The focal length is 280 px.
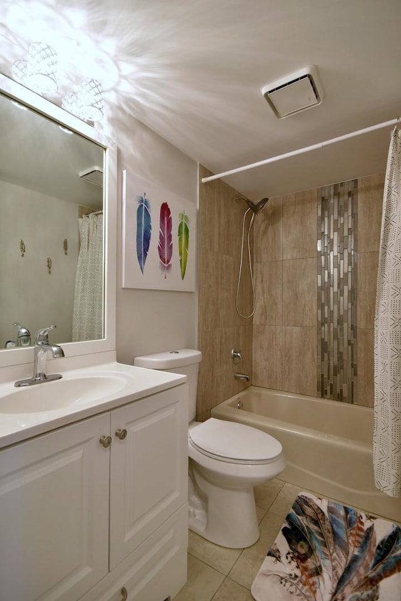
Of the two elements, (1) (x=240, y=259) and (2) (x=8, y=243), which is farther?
(1) (x=240, y=259)

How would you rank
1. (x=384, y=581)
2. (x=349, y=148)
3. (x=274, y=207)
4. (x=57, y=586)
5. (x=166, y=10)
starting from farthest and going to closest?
(x=274, y=207) > (x=349, y=148) > (x=384, y=581) > (x=166, y=10) > (x=57, y=586)

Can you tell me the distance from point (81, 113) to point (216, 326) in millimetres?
1573

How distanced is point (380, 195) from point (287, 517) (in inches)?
92.4

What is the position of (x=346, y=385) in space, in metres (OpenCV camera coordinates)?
(1.21, 0.71, 2.36)

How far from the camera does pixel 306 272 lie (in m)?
2.57

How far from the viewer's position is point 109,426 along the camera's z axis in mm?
839

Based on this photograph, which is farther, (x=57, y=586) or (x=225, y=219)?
(x=225, y=219)

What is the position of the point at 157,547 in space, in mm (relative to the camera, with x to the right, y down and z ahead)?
(-153, 881, 1015)

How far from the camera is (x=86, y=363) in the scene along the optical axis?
51.4 inches

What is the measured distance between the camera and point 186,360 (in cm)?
167

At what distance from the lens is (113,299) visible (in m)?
1.45

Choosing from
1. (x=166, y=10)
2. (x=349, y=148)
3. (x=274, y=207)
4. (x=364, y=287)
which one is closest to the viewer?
(x=166, y=10)

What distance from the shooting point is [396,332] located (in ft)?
4.62

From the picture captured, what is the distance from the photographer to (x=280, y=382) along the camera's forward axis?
268 cm

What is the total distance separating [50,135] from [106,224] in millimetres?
426

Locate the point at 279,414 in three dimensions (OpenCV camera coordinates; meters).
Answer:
(0.70, 1.02, 2.55)

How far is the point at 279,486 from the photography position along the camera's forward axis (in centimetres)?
186

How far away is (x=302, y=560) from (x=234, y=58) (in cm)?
227

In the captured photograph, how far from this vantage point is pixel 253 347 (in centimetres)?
284

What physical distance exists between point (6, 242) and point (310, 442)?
1.96 metres

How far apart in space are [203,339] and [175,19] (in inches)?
66.6

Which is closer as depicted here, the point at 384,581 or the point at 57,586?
the point at 57,586
